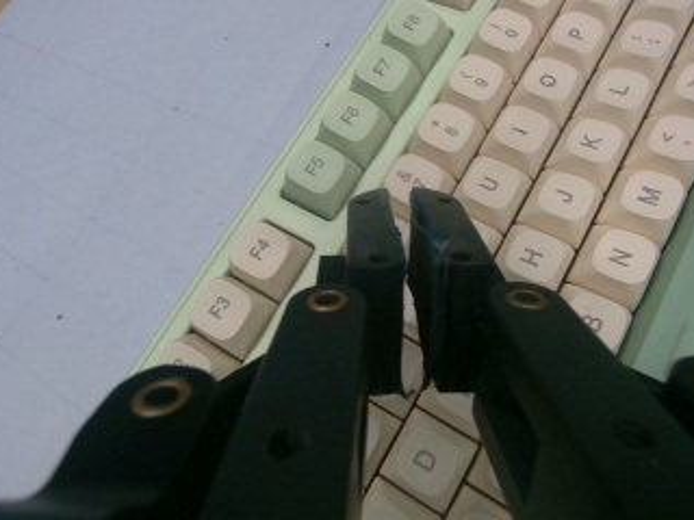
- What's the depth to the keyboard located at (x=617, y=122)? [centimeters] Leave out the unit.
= 13.0
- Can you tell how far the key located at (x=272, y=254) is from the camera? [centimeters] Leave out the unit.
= 12.8
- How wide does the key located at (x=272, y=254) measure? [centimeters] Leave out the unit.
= 1.9
